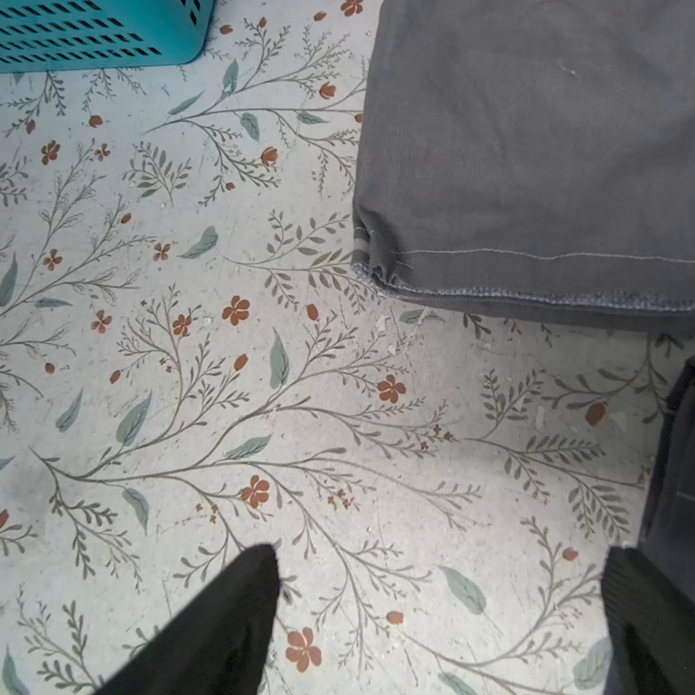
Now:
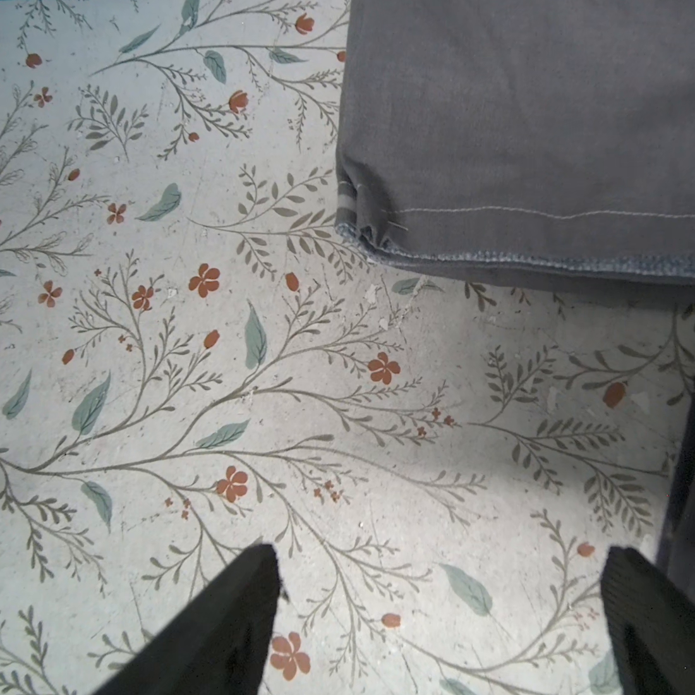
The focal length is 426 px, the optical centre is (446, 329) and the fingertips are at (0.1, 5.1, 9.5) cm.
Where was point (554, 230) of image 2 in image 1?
[538, 269]
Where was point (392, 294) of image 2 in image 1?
[399, 323]
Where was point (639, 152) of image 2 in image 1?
[612, 203]
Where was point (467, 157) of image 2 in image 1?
[465, 206]
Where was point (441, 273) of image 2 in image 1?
[442, 306]
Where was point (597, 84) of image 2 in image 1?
[577, 144]
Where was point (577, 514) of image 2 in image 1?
[563, 522]
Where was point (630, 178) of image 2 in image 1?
[605, 225]
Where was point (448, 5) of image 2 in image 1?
[449, 79]
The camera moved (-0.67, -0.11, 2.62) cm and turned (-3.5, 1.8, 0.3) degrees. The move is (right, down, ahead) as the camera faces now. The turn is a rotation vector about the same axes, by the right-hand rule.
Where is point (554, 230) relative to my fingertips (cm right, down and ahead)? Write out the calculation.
Same point in image 1: (538, 269)
Lens distortion: small
With the camera's turn undone = (538, 269) rotated by (3.5, -1.8, -0.3) degrees = (525, 242)
Parallax in x = 525 − 554 = -29 px
Pixels from centre = 525 − 446 = 79 px
Depth = (focal length × move right − pixels from centre × move ahead) / parallax = (426 × (-0.67) − 79 × 2.62) / (-29) = (-285.42 − 206.98) / (-29) = -492.4 / (-29) = 17.0 cm
Right of the camera ≈ 4.3 cm
Down from the camera ≈ -3.7 cm
Offset = (right, down, depth) − fingertips = (4.3, -3.7, 17.0) − (0.1, 5.1, 9.5) = (4.2, -8.8, 7.5) cm
Is that point where the fingertips would close? no
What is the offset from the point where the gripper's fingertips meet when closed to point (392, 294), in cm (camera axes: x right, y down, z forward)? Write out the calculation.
Same point in image 1: (399, 323)
Lens distortion: small
With the camera's turn undone = (399, 323) rotated by (3.5, -1.8, -0.3) degrees = (385, 297)
Parallax in x = 385 − 392 = -7 px, too small to triangulate
Depth ≈ 20.5 cm
Right of the camera = (x − centre x) × depth / focal length = (392 − 446) × 20.5 / 426 = -2.6 cm
Down from the camera = (y − centre y) × depth / focal length = (294 − 329) × 20.5 / 426 = -1.7 cm
Offset = (right, down, depth) − fingertips = (-2.6, -1.7, 20.5) − (0.1, 5.1, 9.5) = (-2.7, -6.8, 11.0) cm
Is that point where the fingertips would close? no
